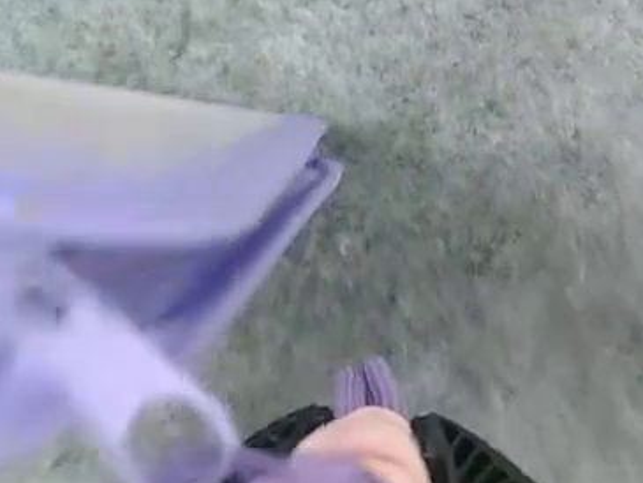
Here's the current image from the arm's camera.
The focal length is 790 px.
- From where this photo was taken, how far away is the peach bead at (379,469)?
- 11.7 cm
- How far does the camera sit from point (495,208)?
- 25.9 cm
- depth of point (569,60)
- 26.4 cm
